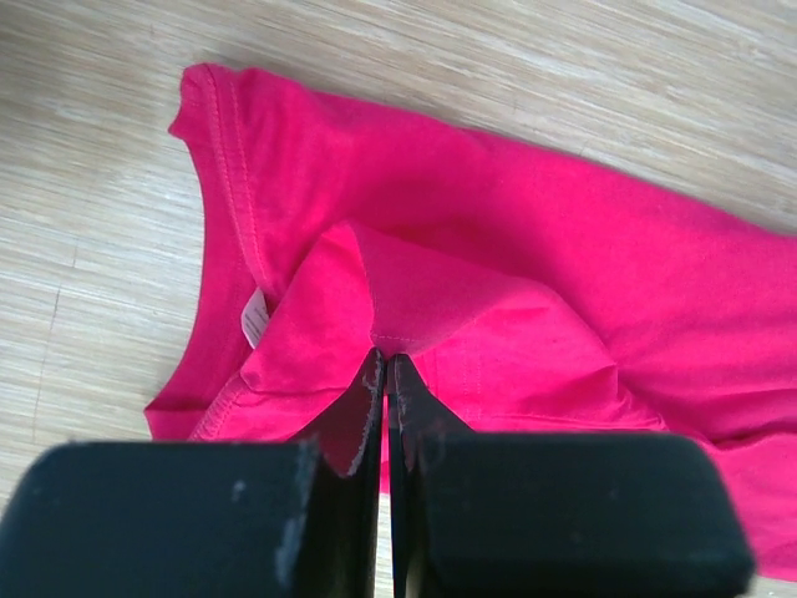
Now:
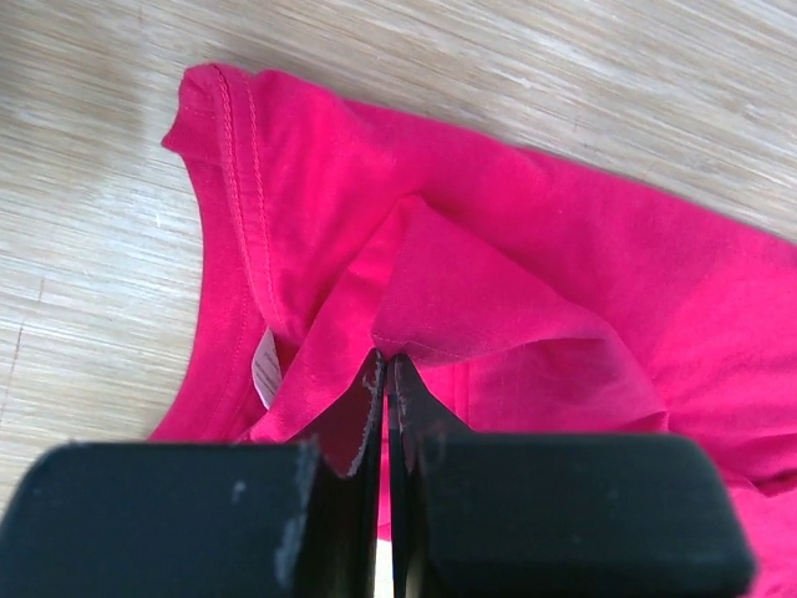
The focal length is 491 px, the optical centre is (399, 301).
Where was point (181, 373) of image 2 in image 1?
[188, 330]
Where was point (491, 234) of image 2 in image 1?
[444, 203]
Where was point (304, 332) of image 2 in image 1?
[285, 286]
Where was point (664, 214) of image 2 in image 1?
[600, 185]
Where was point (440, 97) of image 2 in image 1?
[395, 88]
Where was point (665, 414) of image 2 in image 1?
[614, 368]
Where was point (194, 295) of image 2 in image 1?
[198, 261]
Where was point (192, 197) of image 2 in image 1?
[195, 177]
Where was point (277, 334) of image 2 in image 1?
[265, 292]
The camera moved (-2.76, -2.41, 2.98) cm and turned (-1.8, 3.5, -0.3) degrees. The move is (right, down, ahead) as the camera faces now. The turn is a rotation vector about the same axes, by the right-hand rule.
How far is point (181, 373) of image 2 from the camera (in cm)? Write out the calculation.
Same point in image 1: (188, 330)
Lens distortion: small
With the camera's turn undone = (188, 330) rotated by (1.8, -3.5, 0.3) degrees = (152, 314)
Parallax in y = 314 - 373 = -59 px
Pixels from centre = 314 - 301 = 13 px
Depth = (focal length * move down - pixels from centre * move ahead) / parallax = (491 * (-2.41) - 13 * 2.98) / (-59) = (-1183.31 - 38.74) / (-59) = -1222.05 / (-59) = 20.7 cm
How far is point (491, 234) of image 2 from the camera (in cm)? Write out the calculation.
Same point in image 1: (444, 203)
Lens distortion: small
With the camera's turn undone = (444, 203) rotated by (1.8, -3.5, 0.3) degrees = (415, 187)
Parallax in x = 415 - 491 = -76 px
Pixels from centre = 415 - 399 = 16 px
Depth = (focal length * move right - pixels from centre * move ahead) / parallax = (491 * (-2.76) - 16 * 2.98) / (-76) = (-1355.16 - 47.68) / (-76) = -1402.84 / (-76) = 18.5 cm
